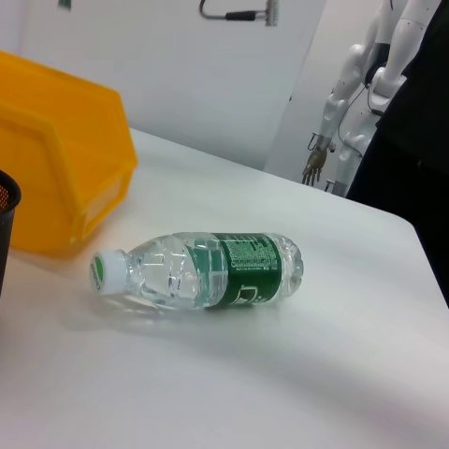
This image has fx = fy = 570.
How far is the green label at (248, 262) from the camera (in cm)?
45.6
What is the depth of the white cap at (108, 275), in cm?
41.1
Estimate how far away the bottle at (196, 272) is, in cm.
44.1
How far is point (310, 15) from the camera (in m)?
0.764
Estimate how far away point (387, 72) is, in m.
1.781
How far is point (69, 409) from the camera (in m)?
0.332
